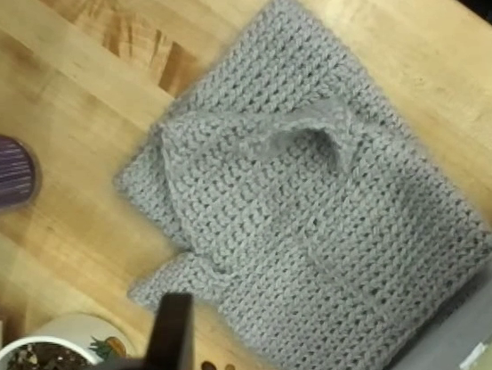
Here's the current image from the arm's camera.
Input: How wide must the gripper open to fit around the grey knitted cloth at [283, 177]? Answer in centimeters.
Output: The grey knitted cloth at [283, 177]: about 18.5 centimetres.
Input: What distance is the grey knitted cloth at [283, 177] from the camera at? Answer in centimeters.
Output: The depth is 36.0 centimetres.
